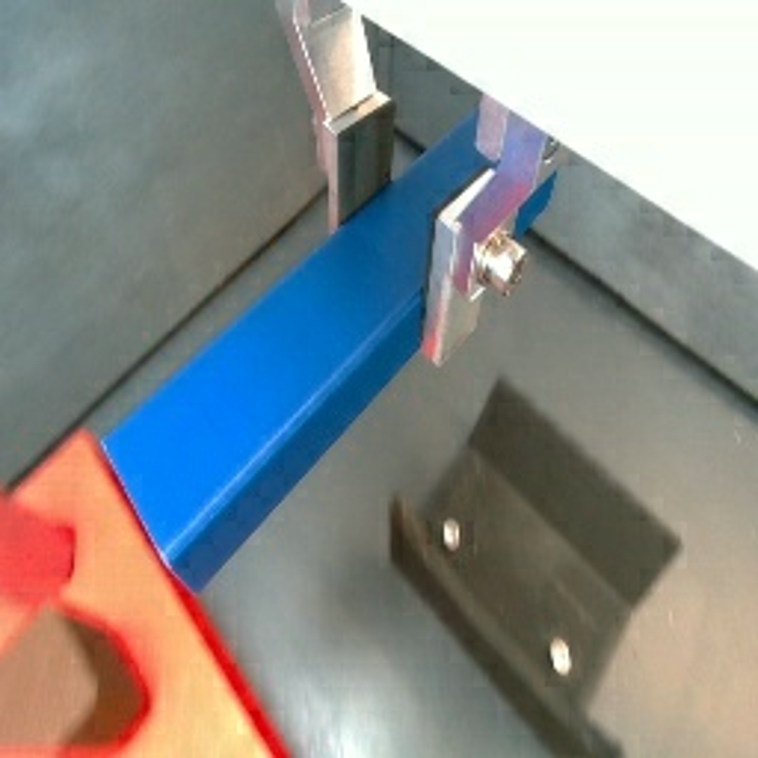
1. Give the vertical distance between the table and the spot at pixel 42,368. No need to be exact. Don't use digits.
Thirty-two millimetres.
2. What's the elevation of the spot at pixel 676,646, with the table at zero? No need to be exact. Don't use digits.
Zero millimetres.
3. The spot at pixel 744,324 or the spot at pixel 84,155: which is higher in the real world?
The spot at pixel 84,155.
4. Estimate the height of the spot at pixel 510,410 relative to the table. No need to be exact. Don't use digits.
Thirty-one millimetres.
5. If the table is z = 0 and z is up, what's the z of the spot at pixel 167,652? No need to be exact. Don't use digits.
Fifty millimetres.
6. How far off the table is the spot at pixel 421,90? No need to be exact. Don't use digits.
Thirty-two millimetres.
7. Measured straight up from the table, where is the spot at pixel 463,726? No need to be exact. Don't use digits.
Zero millimetres.
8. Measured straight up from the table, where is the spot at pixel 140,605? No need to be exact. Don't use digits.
Fifty millimetres.
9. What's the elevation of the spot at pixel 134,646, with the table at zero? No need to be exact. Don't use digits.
Fifty millimetres.
